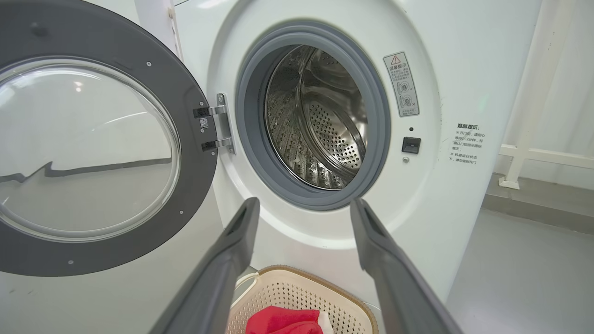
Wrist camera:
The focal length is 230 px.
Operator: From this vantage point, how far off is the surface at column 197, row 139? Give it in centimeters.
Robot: It's 51.6 cm away.
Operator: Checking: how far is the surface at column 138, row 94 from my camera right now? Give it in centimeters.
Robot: The surface at column 138, row 94 sits about 42.2 cm away.
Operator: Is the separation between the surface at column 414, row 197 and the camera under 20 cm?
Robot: Nope
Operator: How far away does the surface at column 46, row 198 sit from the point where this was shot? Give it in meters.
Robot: I'd estimate 0.364 m.
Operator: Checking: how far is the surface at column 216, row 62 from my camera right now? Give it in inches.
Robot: The depth is 20.1 in.
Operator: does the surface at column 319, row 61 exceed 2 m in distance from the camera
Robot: Nope
